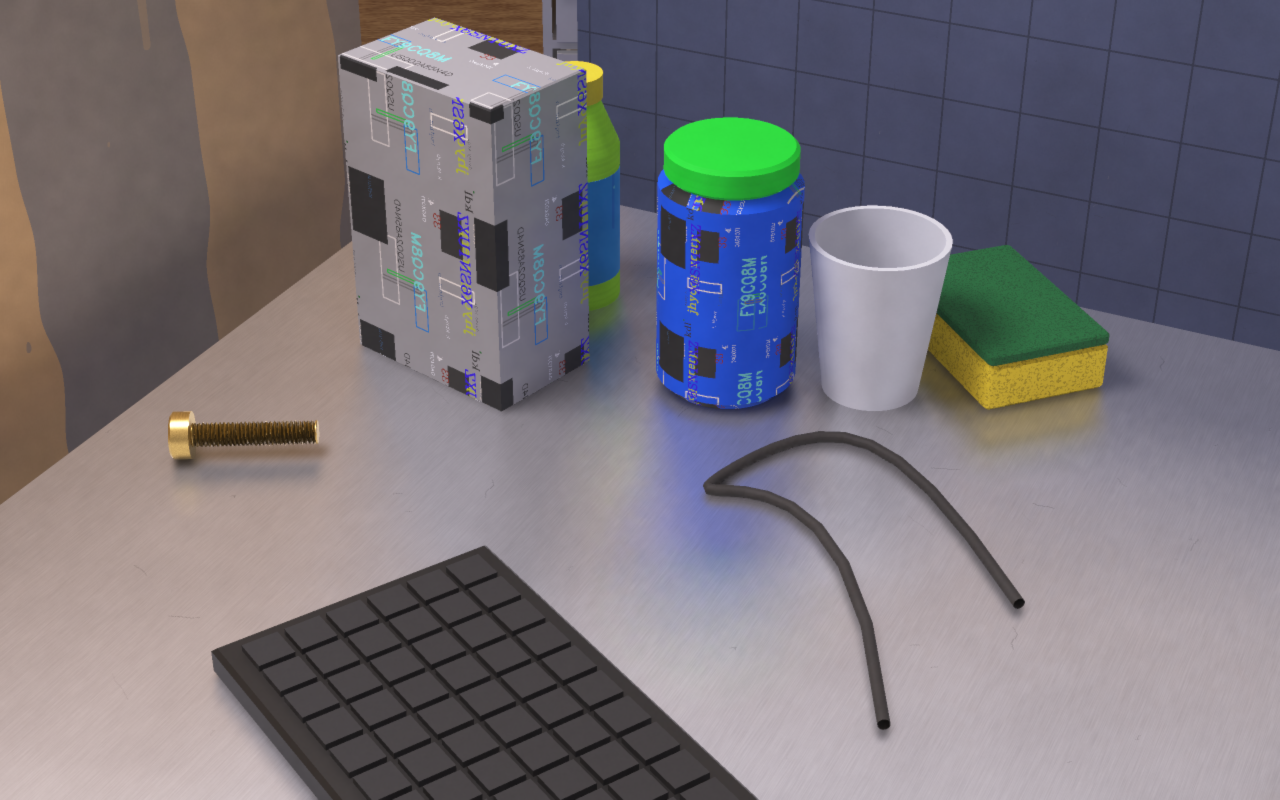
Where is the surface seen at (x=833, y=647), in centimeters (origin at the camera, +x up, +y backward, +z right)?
(-10.3, -85.9, 8.1)

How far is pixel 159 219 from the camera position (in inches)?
43.84

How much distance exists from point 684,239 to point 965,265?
186 millimetres

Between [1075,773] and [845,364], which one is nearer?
[1075,773]

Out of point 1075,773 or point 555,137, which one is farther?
point 555,137

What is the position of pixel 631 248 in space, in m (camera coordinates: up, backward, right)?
(0.086, -1.165, -0.005)

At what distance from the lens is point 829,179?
1364 millimetres

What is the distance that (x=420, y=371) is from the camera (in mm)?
1045

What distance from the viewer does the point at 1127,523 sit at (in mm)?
936

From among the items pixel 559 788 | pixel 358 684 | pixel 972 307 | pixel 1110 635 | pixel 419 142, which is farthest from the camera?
pixel 972 307

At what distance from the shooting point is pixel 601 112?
1061mm

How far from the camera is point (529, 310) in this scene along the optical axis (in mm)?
1004

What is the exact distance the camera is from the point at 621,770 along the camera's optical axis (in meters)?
0.769

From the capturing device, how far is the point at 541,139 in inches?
38.01

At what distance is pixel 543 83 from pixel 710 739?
325mm

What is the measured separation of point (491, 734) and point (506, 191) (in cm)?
28.2

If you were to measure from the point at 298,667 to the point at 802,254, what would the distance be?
45.0 centimetres
